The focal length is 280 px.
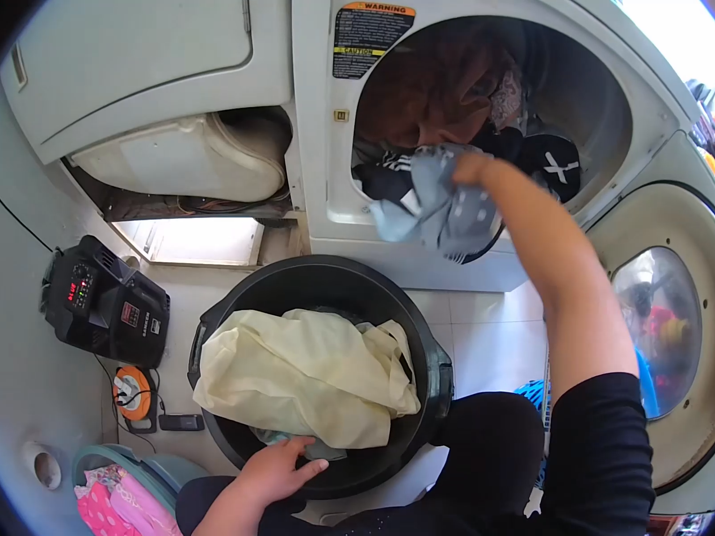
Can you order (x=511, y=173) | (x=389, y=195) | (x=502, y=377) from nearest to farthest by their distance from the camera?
(x=511, y=173)
(x=389, y=195)
(x=502, y=377)

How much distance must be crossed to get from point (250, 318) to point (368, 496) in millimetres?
604

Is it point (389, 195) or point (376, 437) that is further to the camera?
point (376, 437)

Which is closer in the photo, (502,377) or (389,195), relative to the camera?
(389,195)

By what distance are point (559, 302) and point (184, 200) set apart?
2.370ft

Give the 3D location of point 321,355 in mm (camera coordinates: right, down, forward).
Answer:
(-82, 198, 600)

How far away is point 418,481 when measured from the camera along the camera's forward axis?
0.543 meters

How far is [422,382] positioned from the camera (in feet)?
1.854

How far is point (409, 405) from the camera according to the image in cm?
52.2

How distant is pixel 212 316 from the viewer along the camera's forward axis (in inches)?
22.75

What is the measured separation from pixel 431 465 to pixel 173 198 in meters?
0.936

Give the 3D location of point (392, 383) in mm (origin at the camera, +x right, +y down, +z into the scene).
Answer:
(74, 248, 552)

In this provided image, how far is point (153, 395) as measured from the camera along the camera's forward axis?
0.645 metres

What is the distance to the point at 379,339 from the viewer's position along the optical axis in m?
0.689

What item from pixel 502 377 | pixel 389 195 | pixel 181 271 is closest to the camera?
pixel 389 195

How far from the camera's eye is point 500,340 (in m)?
0.825

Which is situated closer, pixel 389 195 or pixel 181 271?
pixel 389 195

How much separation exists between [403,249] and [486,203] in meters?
0.394

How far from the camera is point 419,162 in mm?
449

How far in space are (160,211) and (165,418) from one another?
62.3 centimetres

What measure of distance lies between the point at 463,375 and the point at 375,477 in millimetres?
445

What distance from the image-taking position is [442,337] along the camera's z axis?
0.832 m

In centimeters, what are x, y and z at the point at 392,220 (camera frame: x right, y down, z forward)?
(6.3, -8.7, 49.4)
